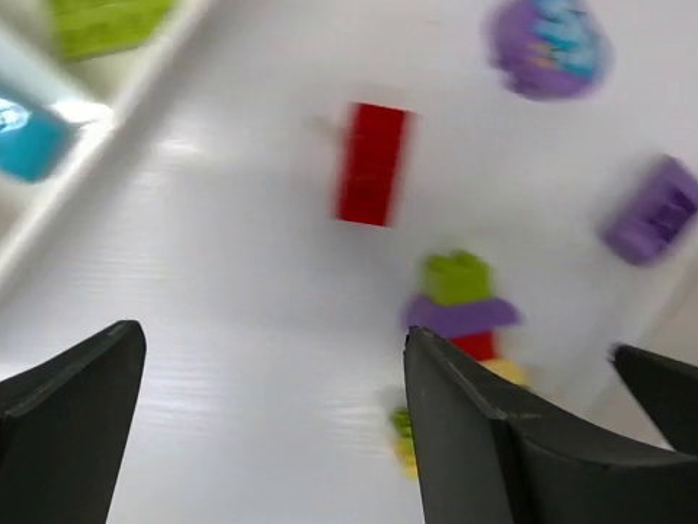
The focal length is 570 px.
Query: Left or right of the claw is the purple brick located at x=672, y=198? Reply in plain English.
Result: The answer is right.
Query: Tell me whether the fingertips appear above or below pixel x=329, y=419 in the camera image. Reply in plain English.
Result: In the camera image, the fingertips are above pixel x=329, y=419.
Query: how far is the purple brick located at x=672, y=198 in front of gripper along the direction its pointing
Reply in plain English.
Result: Looks like 16.9 cm.
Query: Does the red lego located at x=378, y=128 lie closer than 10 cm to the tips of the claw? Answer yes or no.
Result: no
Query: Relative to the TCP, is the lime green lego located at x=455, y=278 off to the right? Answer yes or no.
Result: yes
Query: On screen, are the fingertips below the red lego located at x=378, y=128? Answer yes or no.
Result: Yes.
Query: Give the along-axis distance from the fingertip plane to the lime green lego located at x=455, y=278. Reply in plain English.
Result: Something like 12.0 cm.
